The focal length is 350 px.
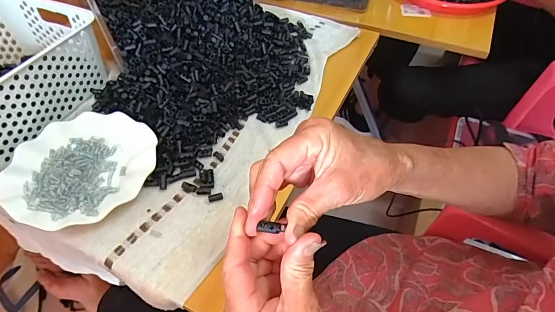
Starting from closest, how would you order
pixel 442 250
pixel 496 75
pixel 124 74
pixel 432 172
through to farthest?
pixel 432 172, pixel 442 250, pixel 124 74, pixel 496 75

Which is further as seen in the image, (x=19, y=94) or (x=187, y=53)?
(x=187, y=53)

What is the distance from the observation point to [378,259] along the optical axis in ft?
1.536

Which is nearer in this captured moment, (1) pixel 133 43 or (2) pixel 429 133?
(1) pixel 133 43

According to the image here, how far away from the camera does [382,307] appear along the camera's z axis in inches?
16.33

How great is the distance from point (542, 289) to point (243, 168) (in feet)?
1.084

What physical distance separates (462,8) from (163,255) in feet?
2.396

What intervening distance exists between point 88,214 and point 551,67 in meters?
0.778

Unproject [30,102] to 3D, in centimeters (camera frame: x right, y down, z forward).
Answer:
(-32.9, -7.1, 46.5)

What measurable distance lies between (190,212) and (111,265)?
102 mm

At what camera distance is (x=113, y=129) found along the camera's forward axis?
498mm

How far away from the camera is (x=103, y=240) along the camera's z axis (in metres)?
0.406

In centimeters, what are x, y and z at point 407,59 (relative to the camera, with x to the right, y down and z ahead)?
(37.7, -28.1, 103.1)

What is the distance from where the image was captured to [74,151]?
0.473 metres

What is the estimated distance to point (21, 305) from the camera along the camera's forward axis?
79.4 centimetres

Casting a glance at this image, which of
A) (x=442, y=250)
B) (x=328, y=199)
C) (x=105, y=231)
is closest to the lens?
(x=328, y=199)

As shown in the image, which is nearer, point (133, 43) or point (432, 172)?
point (432, 172)

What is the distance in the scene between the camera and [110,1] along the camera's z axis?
1.862ft

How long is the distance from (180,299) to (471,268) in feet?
1.038

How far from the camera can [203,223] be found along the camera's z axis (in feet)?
1.380

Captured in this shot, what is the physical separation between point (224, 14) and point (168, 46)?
0.123 m

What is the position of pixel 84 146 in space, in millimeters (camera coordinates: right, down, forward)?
(-265, -13, 481)

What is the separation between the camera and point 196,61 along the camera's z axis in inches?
22.29
